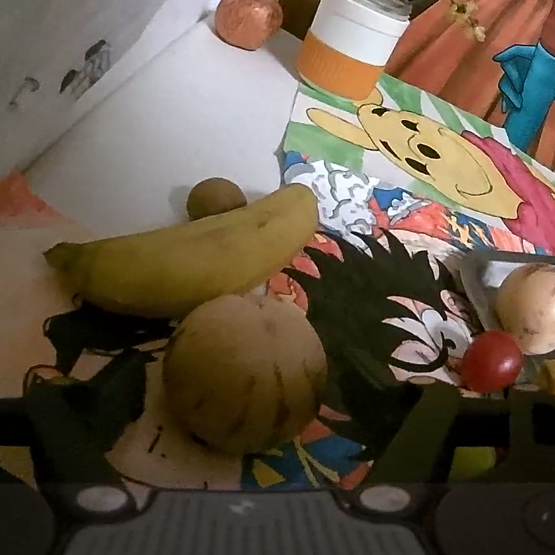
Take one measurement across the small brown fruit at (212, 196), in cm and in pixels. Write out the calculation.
Real size ≈ 2.7 cm
Edges: (185, 203), (240, 189)
Size in pixels = √((240 - 185)² + (203 - 189)²) = 57 px
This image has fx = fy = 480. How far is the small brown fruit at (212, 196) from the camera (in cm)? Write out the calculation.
Distance from the camera = focal length × real size / size in pixels = 480 × 2.7 / 57 = 22.7 cm
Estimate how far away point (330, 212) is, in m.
0.286
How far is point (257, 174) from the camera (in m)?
0.288
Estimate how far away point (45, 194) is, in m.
0.211
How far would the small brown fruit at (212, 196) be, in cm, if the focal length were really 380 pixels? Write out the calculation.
Distance from the camera = focal length × real size / size in pixels = 380 × 2.7 / 57 = 18.0 cm
